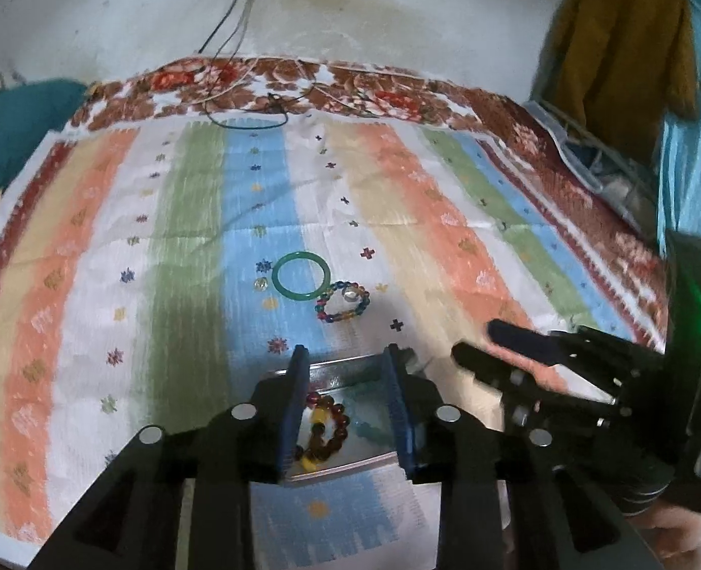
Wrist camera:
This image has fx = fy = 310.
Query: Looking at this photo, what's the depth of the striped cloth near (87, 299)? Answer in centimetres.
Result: 28.7 cm
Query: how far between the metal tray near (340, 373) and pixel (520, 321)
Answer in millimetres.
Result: 303 mm
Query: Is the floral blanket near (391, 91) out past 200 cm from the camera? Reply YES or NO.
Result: NO
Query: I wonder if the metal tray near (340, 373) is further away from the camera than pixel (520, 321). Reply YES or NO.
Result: NO
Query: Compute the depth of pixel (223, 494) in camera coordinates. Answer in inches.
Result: 2.0 in
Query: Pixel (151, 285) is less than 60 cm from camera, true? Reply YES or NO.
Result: YES
